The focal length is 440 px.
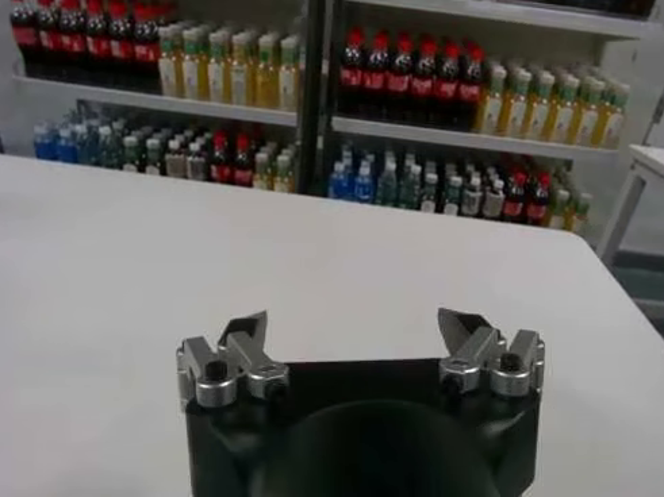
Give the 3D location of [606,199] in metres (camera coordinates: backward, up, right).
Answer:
(-1.390, 0.163, 0.904)

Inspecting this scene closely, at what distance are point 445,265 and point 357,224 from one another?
131 mm

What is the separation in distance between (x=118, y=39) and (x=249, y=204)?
1035 millimetres

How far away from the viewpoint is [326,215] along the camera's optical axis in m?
0.59

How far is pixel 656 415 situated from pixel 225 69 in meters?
1.35

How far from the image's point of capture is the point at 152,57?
1345mm

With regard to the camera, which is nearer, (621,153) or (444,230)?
(444,230)

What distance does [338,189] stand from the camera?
1461 millimetres

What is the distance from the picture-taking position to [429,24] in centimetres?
148.5

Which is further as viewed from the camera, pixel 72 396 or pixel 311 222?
pixel 311 222

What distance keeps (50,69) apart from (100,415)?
144.3 centimetres

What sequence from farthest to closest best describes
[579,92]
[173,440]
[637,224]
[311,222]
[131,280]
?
[637,224] → [579,92] → [311,222] → [131,280] → [173,440]

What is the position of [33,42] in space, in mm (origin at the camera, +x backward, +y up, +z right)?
(-1342, 597, -863)

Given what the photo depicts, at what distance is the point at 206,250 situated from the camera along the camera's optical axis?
49.6 cm

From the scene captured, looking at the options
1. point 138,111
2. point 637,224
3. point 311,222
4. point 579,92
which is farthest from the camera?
point 637,224

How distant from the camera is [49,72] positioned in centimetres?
139.3

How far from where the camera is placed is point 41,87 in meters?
1.38

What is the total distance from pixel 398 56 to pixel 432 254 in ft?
3.18

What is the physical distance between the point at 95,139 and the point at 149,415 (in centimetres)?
139.2

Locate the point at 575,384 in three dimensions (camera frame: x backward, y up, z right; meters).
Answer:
(-0.354, -0.114, 0.204)

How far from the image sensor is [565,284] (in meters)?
0.49

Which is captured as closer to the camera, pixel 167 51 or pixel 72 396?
pixel 72 396

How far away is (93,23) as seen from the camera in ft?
4.30
